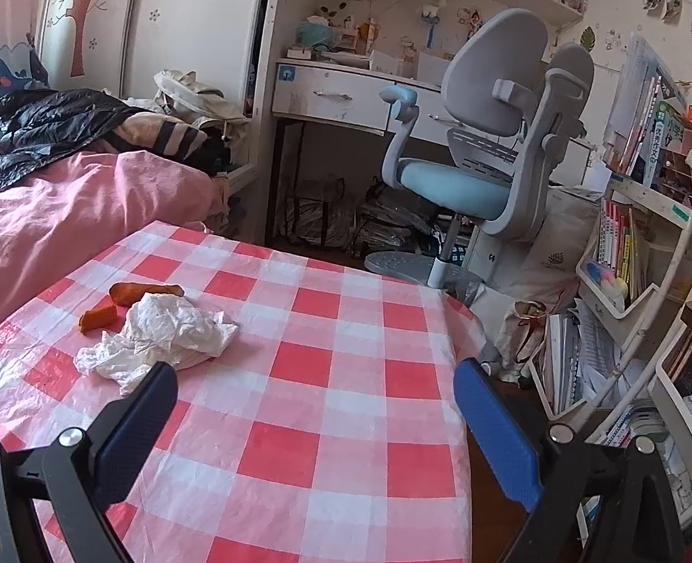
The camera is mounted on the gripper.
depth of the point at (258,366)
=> 32 centimeters
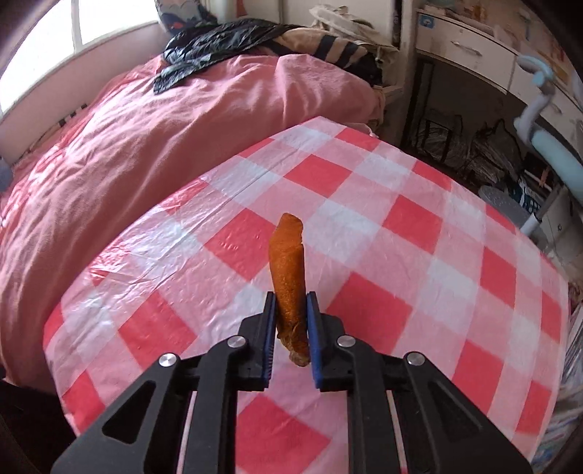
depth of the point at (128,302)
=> 15 centimeters
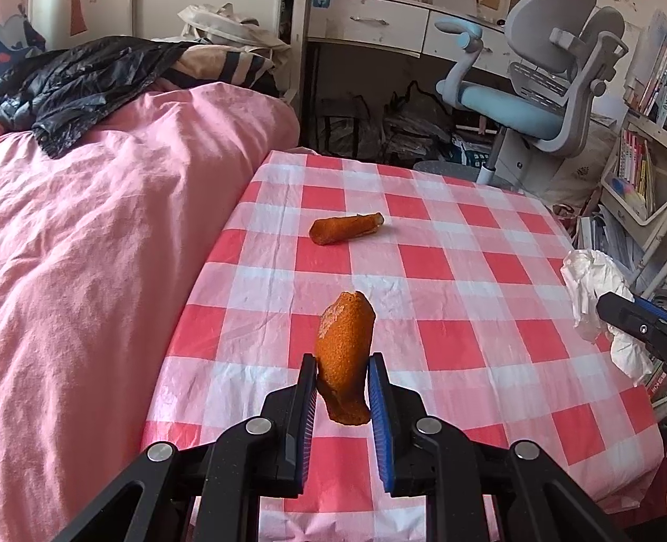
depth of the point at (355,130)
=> 137 centimeters
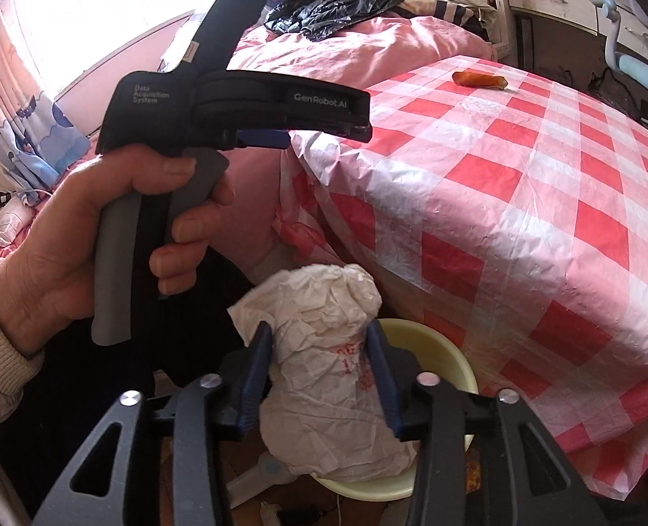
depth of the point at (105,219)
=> 10 centimeters
